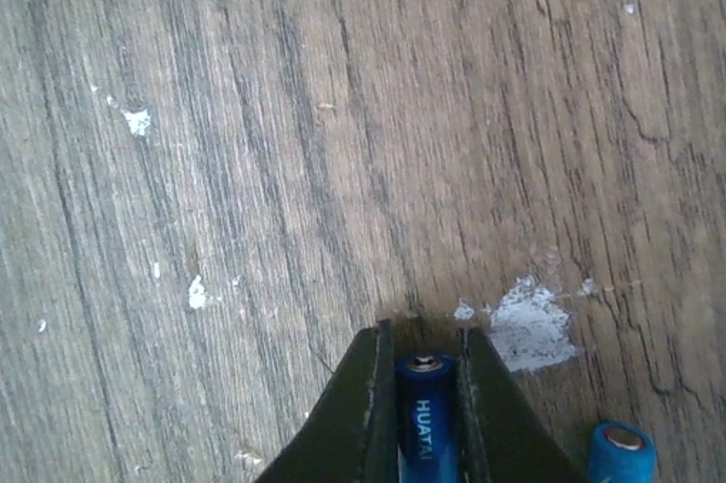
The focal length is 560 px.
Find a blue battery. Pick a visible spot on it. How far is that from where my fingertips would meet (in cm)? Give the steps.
Where the fingertips would meet: pixel (445, 361), depth ≈ 9.5 cm
Blue battery: pixel (621, 459), depth ≈ 9.0 cm
Forward = object depth − fingertip depth = 9.0 − 9.5 = -0.5 cm
Right of the fingertips ≈ 2.9 cm
Down from the fingertips ≈ 1.4 cm
Straight-line distance = √(forward² + right² + down²) = √((-0.5)² + 2.9² + 1.4²) = 3.3 cm
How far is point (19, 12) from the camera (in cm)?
9.8
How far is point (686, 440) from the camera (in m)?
0.10
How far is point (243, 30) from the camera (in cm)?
9.6
